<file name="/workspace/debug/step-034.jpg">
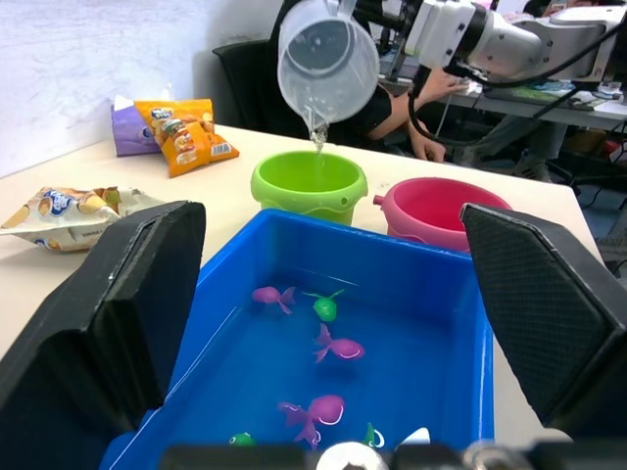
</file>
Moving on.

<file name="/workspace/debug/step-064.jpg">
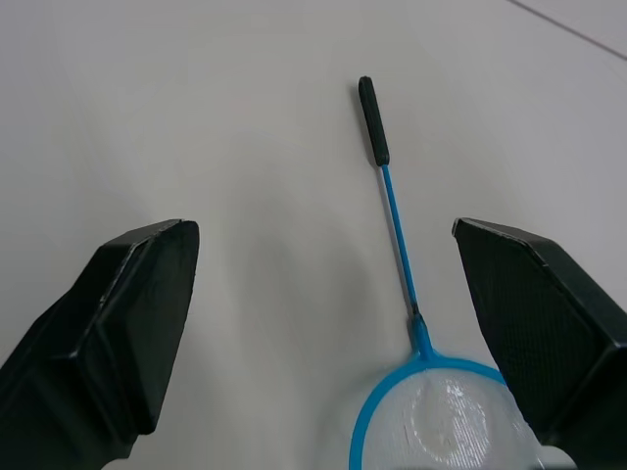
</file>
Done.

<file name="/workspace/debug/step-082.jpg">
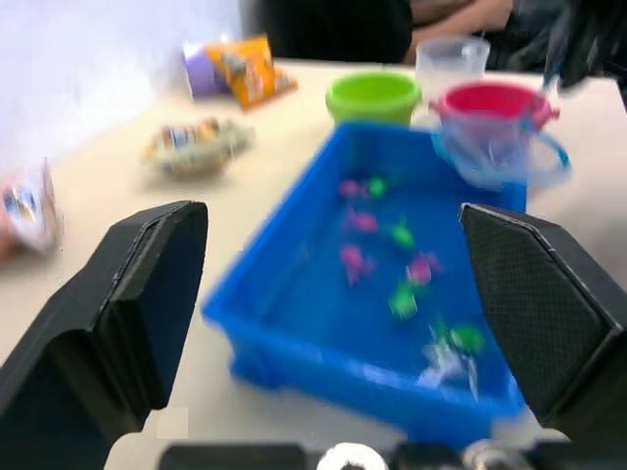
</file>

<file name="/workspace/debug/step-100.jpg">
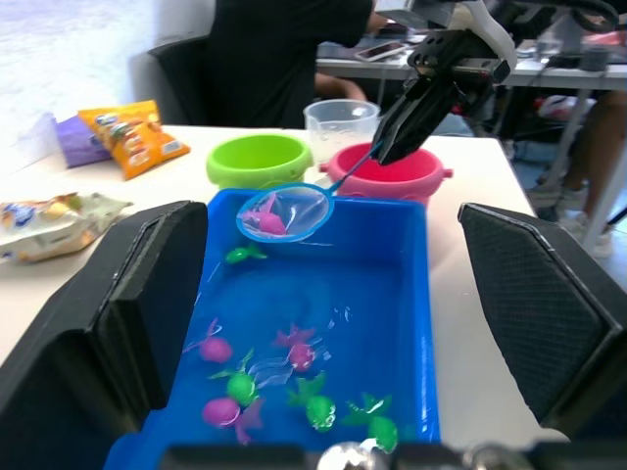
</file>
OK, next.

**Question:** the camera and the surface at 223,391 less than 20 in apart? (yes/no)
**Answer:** Yes

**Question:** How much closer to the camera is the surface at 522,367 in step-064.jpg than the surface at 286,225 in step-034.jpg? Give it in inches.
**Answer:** 10.4

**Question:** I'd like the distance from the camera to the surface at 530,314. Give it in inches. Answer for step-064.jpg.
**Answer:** 2.7

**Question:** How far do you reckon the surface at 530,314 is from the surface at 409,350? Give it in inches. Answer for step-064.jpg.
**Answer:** 3.1

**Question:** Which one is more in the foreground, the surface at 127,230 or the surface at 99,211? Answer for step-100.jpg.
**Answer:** surface at 127,230

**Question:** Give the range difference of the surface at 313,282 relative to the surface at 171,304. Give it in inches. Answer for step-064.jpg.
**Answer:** 2.8

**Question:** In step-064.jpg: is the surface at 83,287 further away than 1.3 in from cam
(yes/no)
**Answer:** Yes

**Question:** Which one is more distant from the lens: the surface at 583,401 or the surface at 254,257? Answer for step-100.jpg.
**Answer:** surface at 254,257

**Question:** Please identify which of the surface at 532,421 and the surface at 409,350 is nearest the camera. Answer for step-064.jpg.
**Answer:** surface at 532,421

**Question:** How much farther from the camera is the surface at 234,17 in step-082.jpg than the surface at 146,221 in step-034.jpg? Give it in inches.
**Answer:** 31.4

